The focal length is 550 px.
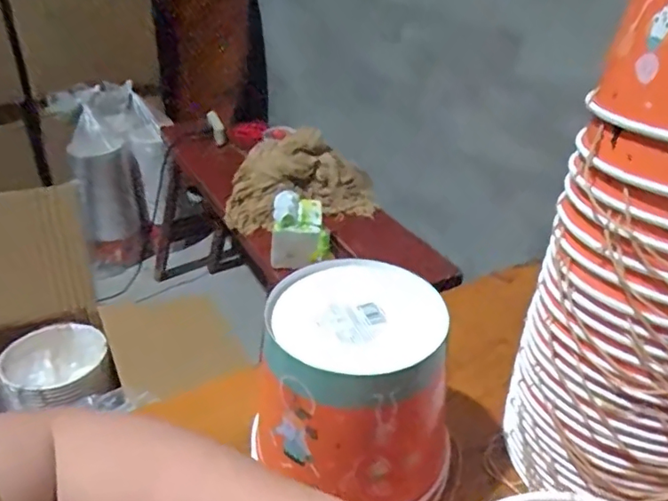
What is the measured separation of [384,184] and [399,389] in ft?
4.207

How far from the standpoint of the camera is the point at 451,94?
143.1 centimetres

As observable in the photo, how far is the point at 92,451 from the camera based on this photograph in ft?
0.896

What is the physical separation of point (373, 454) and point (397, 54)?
1.119 meters

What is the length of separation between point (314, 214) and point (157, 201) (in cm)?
86.4

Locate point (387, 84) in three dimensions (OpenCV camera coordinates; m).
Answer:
(0.135, -0.417, 1.397)

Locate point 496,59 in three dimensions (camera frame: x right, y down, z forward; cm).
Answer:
(39.8, -47.0, 136.1)

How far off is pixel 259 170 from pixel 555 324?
917 mm

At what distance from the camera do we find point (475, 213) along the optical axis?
1625 mm

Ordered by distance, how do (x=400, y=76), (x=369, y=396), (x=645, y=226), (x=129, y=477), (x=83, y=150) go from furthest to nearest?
(x=83, y=150), (x=400, y=76), (x=369, y=396), (x=645, y=226), (x=129, y=477)

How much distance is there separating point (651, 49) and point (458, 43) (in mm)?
1088

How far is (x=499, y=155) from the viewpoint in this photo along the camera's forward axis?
1.532 m

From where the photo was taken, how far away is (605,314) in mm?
348

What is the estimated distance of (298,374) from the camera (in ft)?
1.197

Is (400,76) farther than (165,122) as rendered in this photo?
No

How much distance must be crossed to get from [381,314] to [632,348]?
0.541 ft

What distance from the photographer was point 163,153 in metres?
1.677

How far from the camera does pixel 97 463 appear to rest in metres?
0.270

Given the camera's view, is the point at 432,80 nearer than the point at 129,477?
No

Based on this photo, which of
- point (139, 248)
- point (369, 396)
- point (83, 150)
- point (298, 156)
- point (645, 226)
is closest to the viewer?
point (645, 226)

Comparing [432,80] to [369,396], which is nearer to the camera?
[369,396]

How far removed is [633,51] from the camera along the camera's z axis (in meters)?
0.309

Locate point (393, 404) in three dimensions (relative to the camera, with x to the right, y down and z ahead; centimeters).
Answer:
(3.9, 10.1, 36.3)
